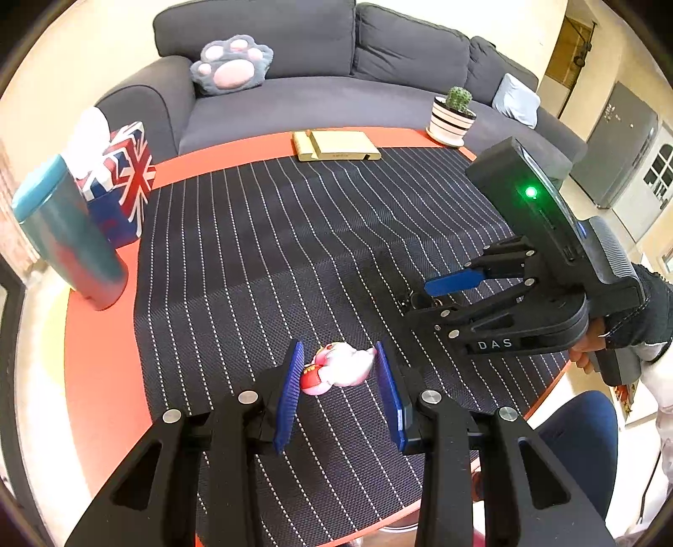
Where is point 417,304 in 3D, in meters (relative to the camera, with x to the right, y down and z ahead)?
(0.073, 0.018, 0.237)

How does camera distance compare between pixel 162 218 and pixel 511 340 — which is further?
pixel 162 218

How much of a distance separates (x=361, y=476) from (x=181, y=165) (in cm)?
45.1

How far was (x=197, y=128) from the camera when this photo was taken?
1.540 ft

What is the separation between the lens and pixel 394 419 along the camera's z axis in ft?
0.244

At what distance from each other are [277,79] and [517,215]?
1049 millimetres

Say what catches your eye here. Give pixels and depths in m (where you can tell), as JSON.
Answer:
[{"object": "potted cactus", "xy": [454, 115], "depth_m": 0.390}, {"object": "teal tumbler", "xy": [67, 235]}, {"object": "fob", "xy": [419, 300], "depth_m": 0.239}, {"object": "wooden stand", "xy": [334, 145], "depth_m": 0.353}, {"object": "pink toy keychain", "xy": [338, 369], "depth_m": 0.109}, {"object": "round orange table", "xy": [96, 357]}]

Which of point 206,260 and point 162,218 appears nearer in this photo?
point 206,260

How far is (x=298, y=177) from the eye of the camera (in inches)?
12.62

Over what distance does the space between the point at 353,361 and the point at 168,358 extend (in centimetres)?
16.6

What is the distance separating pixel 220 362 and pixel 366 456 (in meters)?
0.134

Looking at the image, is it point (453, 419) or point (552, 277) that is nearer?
point (453, 419)

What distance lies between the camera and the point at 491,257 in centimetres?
18.6

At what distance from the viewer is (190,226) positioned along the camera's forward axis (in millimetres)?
254

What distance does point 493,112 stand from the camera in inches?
37.69

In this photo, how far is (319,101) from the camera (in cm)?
59.8

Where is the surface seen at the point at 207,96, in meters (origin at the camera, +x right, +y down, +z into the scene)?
(-0.446, -0.636, 0.614)

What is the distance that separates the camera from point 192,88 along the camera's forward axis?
56.1 centimetres
